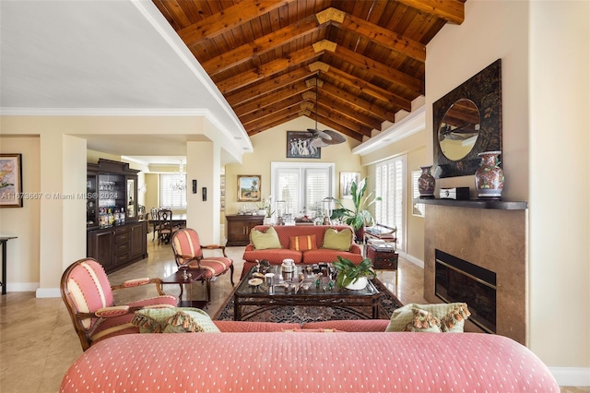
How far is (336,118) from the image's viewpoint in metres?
7.52

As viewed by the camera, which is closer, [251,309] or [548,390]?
[548,390]

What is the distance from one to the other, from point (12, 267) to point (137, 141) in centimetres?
264

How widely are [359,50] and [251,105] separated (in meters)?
2.64

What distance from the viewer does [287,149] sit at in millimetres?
8094

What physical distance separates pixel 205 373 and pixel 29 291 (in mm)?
4862

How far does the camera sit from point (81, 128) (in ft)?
12.7

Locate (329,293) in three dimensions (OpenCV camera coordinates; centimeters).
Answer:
(35, 99, 266)

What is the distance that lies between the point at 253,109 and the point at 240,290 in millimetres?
4376

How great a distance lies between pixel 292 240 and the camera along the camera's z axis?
4.58m

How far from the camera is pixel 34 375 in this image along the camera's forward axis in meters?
2.16

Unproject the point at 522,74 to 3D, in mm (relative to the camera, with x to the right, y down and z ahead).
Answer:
(1807, -971, 2076)

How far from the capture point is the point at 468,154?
266 cm

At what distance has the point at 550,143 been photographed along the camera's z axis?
202 centimetres

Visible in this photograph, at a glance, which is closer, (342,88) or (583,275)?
(583,275)

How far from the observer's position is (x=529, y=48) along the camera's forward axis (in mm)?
2018

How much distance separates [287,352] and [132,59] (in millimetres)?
2737

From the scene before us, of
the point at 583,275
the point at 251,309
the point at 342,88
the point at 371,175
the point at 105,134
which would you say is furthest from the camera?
the point at 371,175

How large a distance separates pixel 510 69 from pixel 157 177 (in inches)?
430

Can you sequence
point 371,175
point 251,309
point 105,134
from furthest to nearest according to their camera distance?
point 371,175
point 105,134
point 251,309

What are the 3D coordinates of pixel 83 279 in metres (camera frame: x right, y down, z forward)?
(-1.67, 0.66, 2.06)

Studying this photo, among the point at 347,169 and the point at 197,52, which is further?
the point at 347,169

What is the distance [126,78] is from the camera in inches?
110
